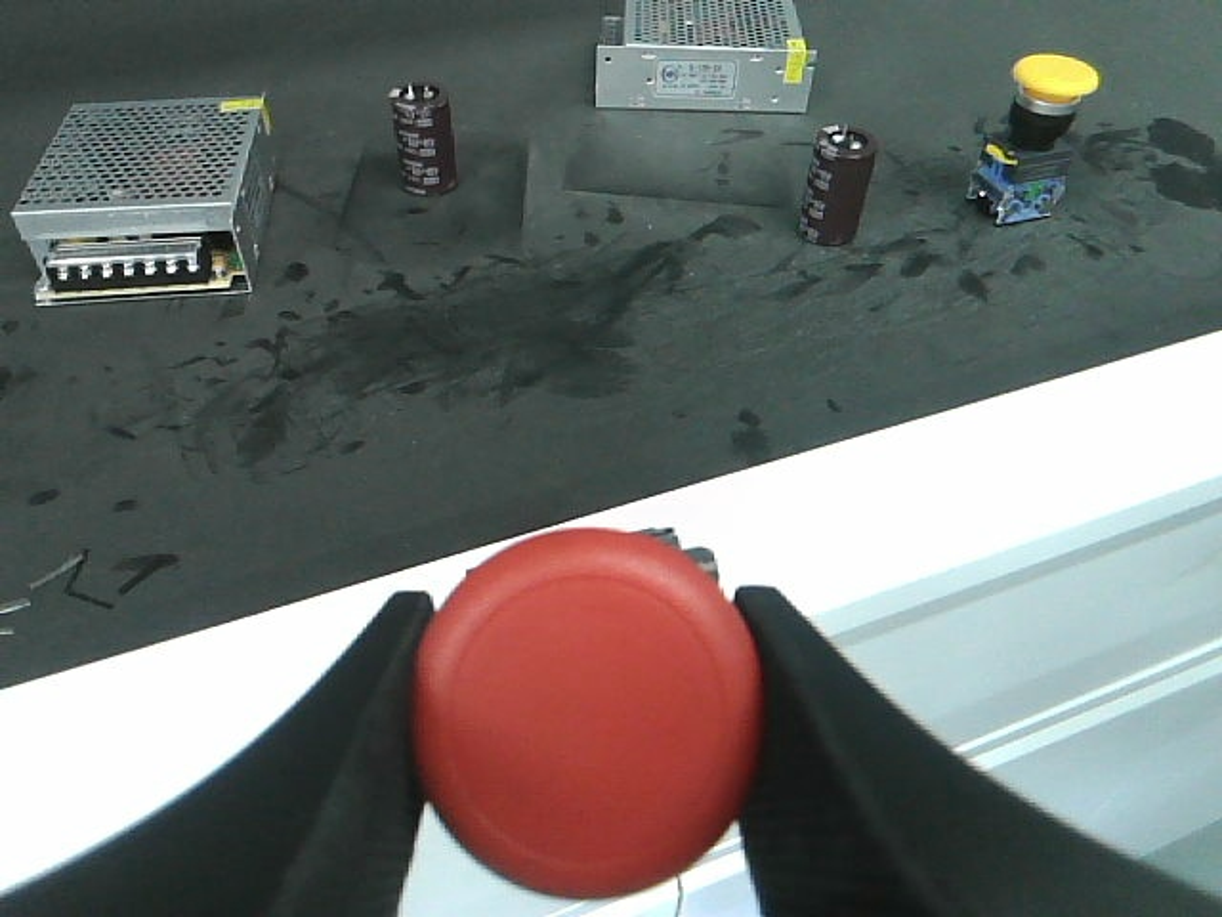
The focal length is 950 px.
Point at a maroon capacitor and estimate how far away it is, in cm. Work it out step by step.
Position in the image: (846, 151)
Endpoints: (822, 243), (851, 126)
Span in pixels = sqrt((851 - 822)**2 + (243 - 126)**2) = 121 px
Real span ~ 5.7 cm
Distance from the camera = focal length * real span / span in pixels = 950 * 5.7 / 121 = 44.8 cm
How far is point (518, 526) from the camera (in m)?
0.35
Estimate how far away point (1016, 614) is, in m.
0.39
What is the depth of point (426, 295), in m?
0.45
